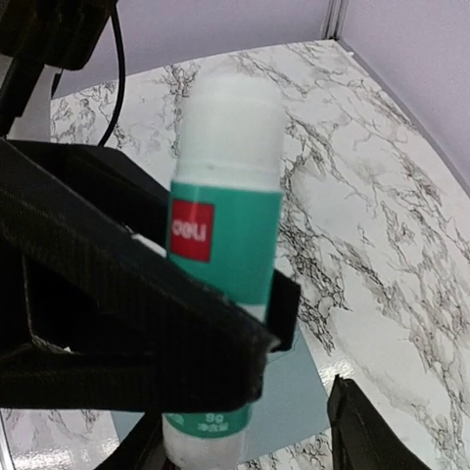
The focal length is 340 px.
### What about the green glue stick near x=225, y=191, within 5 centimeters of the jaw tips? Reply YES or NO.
NO.

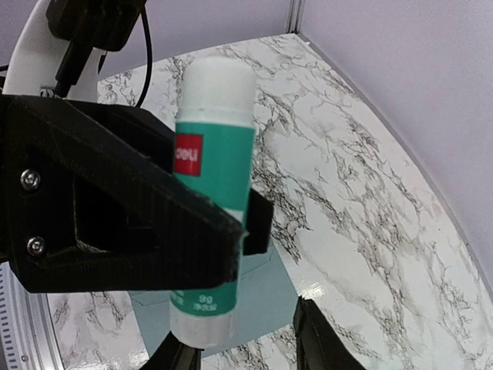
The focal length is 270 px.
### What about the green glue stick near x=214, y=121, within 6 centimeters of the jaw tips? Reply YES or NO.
NO.

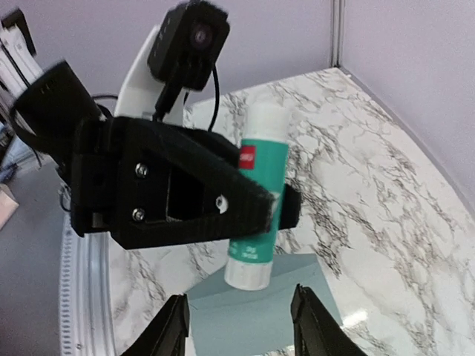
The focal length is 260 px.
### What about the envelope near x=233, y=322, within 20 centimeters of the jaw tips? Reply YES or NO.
NO.

